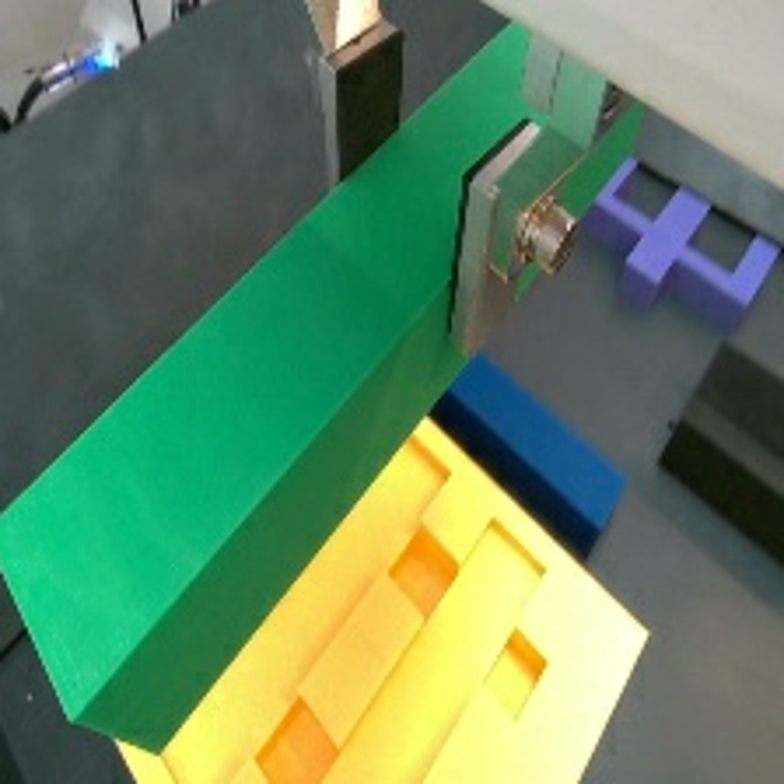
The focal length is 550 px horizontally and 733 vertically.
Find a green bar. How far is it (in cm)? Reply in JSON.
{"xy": [155, 547], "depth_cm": 11.4}
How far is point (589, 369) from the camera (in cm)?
45.7
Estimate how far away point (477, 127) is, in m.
0.169
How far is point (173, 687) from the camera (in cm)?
12.5
